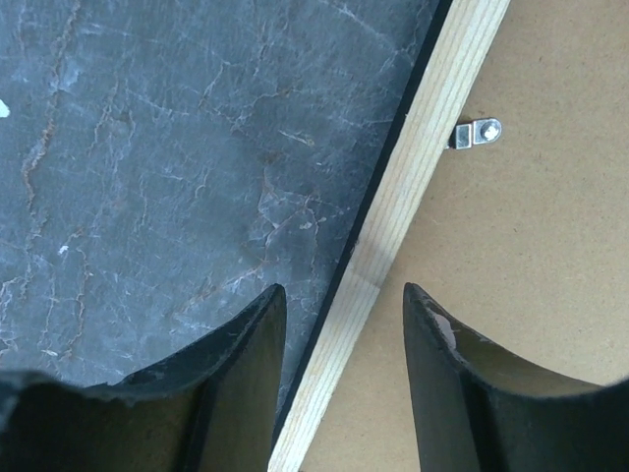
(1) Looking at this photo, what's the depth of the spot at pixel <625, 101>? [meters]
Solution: 0.122
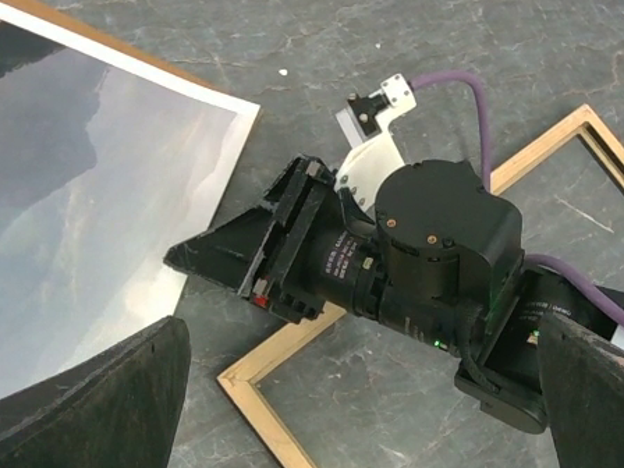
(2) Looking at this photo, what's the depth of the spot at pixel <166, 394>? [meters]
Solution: 0.134
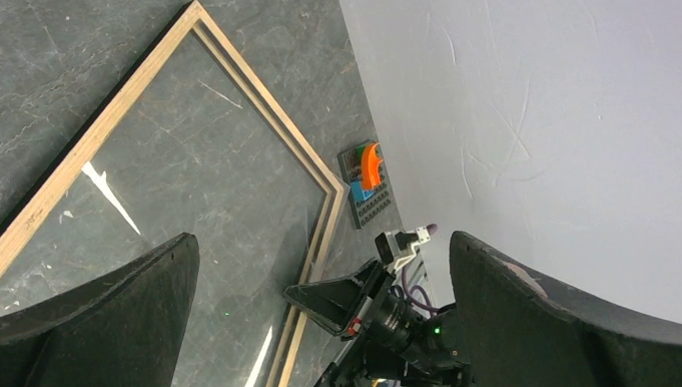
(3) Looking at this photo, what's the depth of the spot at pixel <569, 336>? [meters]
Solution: 0.075
